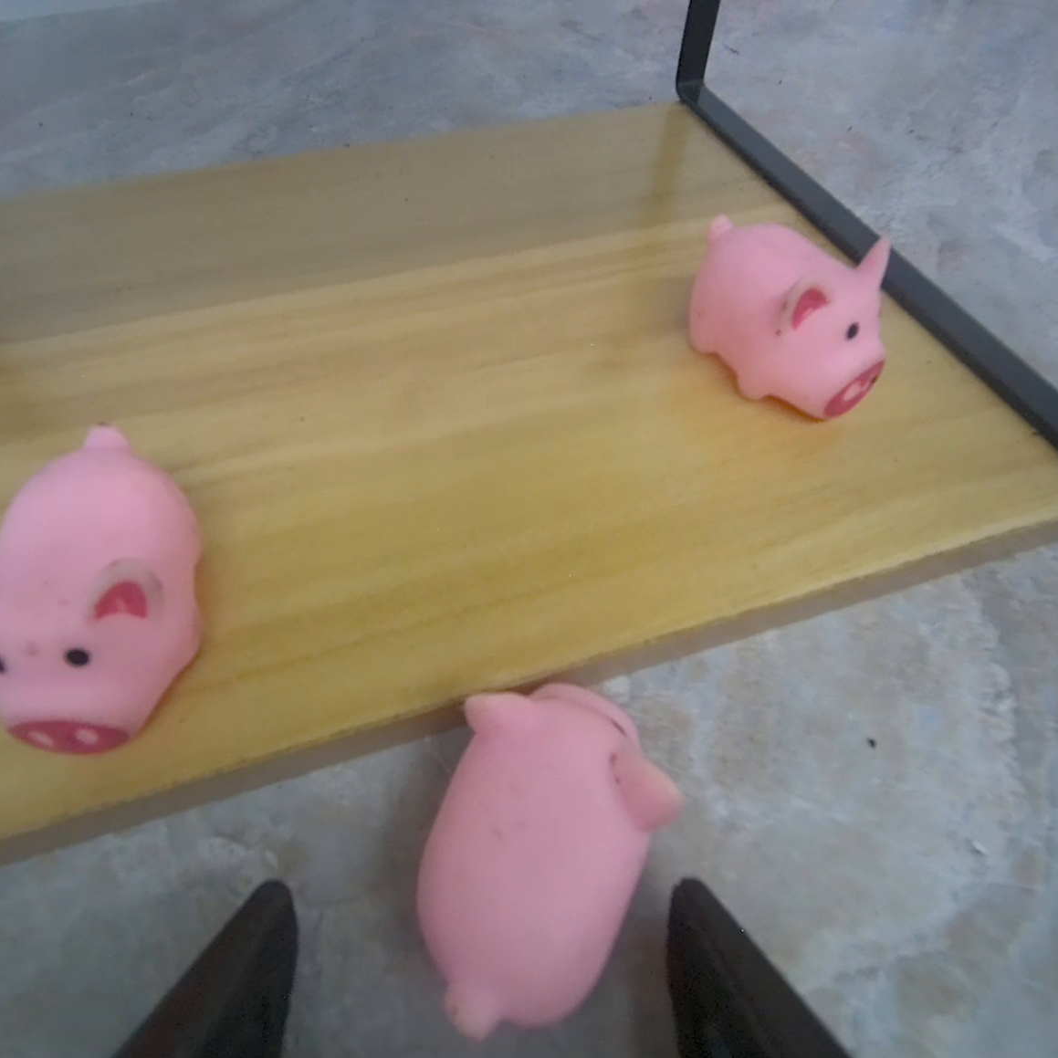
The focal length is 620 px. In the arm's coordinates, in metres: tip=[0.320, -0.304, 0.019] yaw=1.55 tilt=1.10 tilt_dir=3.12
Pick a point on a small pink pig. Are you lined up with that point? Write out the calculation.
Small pink pig: at (560, 801)
Where the gripper would land, going straight down: (477, 916)
Gap right in the image ≈ 0.012 m
Gap up in the image ≈ 0.010 m
Image right, in the arm's axes = (cos(yaw), sin(yaw)) = (cos(1.55), sin(1.55)) = (0.021, 1.000)
Image up, in the arm's axes = (-sin(yaw), cos(yaw)) = (-1.000, 0.021)
Move = gap right · image right + gap up · image up = 0.012 · (0.021, 1.000) + 0.010 · (-1.000, 0.021) = (-0.010, 0.012) m
Goal = tip + move = (0.320, -0.304) + (-0.010, 0.012) = (0.310, -0.292) m
Distance to move = √((-0.010)² + 0.012²) = 0.016 m
Lined up (within 0.02 m)? 0.016 < 0.02, so yes
